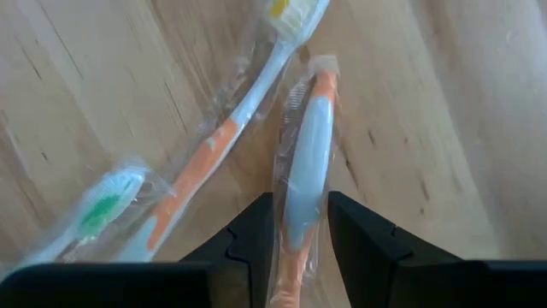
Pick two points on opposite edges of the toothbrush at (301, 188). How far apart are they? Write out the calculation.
True span ≈ 1.4 cm
Edges: (287, 186), (322, 192)
Span in the image = sqrt((322 - 287)^2 + (192 - 186)^2) = 36 px
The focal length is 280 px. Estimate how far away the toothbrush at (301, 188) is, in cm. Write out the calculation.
Depth = focal length * true span / span in the image = 280 * 1.4 / 36 = 10.9 cm
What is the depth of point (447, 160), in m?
0.114
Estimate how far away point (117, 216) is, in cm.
11.0
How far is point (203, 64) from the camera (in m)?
0.107
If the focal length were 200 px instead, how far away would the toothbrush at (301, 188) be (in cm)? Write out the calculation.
Depth = focal length * true span / span in the image = 200 * 1.4 / 36 = 7.8 cm
